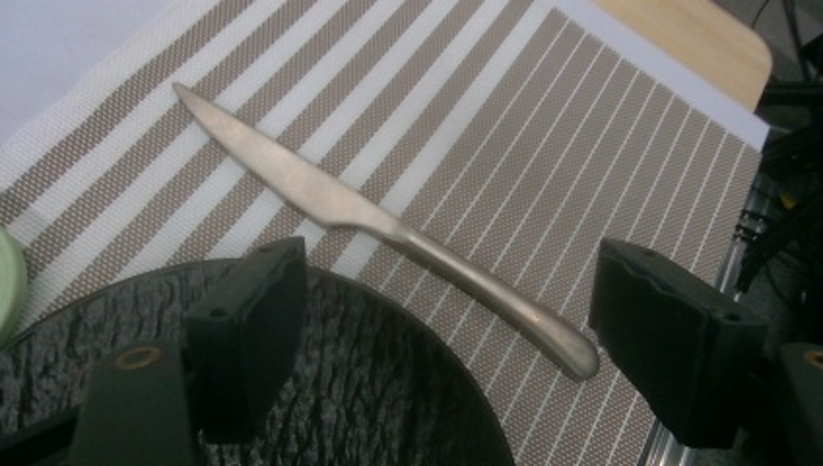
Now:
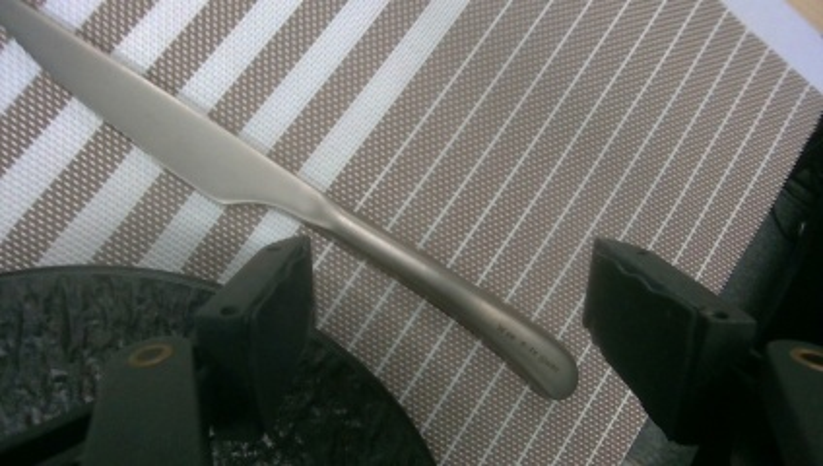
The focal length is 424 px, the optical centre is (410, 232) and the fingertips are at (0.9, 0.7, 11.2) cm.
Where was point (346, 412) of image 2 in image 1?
[427, 374]
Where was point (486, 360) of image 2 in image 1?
[524, 348]
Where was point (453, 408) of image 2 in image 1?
[502, 388]
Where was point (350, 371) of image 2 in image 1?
[428, 339]
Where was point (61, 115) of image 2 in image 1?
[219, 168]
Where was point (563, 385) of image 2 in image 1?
[589, 367]
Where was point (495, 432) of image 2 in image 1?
[537, 409]
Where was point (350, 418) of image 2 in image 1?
[429, 379]
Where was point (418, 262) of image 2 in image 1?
[468, 269]
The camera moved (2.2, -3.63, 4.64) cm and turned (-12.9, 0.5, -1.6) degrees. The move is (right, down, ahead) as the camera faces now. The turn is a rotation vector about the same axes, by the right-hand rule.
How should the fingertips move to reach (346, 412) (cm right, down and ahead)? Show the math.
Match in image 1: (427, 374)
Lens distortion: small
Corrected for the turn = (427, 374) rotated by (12.9, -0.5, 1.6) degrees = (420, 274)
Shift in y = 274 - 412 = -138 px
Pixels from centre = 274 - 232 = 42 px
Depth = (focal length · move down - pixels from centre · move ahead) / shift = (424 · (-3.63) - 42 · 4.64) / (-138) = (-1539.12 - 194.88) / (-138) = -1734 / (-138) = 12.6 cm
Right of the camera = (x - centre x) · depth / focal length = (346 - 410) · 12.6 / 424 = -1.9 cm
Down from the camera = (y - centre y) · depth / focal length = (412 - 232) · 12.6 / 424 = 5.3 cm
From the fingertips = (right, down, depth) - fingertips = (-1.9, 5.3, 12.6) - (0.9, 0.7, 11.2) = (-2.8, 4.6, 1.4) cm
Between the fingers? no
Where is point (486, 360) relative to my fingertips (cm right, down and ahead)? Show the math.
Match in image 1: (524, 348)
Lens distortion: small
Corrected for the turn = (524, 348) rotated by (12.9, -0.5, 1.6) degrees = (514, 253)
Shift in y = 253 - 360 = -107 px
Pixels from centre = 253 - 232 = 21 px
Depth = (focal length · move down - pixels from centre · move ahead) / shift = (424 · (-3.63) - 21 · 4.64) / (-107) = (-1539.12 - 97.44) / (-107) = -1636.56 / (-107) = 15.3 cm
Right of the camera = (x - centre x) · depth / focal length = (486 - 410) · 15.3 / 424 = 2.7 cm
Down from the camera = (y - centre y) · depth / focal length = (360 - 232) · 15.3 / 424 = 4.6 cm
From the fingertips = (right, down, depth) - fingertips = (2.7, 4.6, 15.3) - (0.9, 0.7, 11.2) = (1.8, 3.9, 4.1) cm
Between the fingers? no
